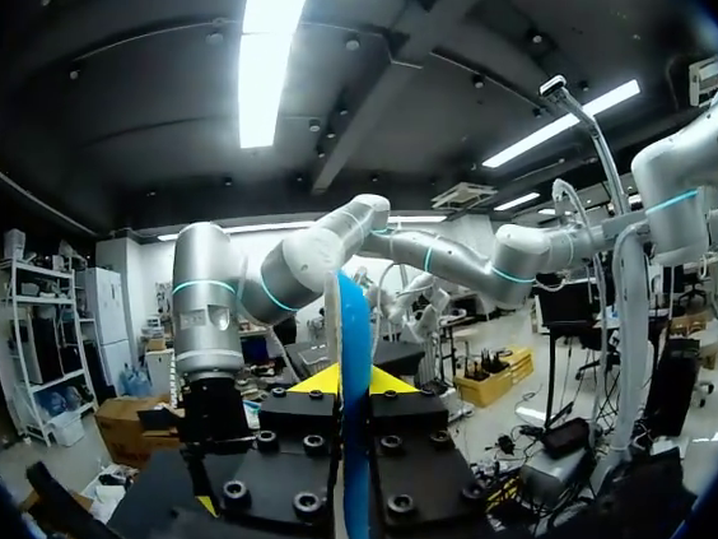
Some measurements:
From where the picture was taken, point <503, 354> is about 234 centimetres away.
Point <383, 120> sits 338 centimetres from the camera.
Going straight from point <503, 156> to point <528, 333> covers 280 centimetres.
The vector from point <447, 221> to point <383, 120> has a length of 340 centimetres.
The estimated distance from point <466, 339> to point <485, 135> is 339 centimetres.
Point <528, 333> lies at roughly 372 centimetres from the camera.
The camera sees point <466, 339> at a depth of 307 centimetres.
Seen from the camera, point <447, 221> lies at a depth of 613 centimetres.
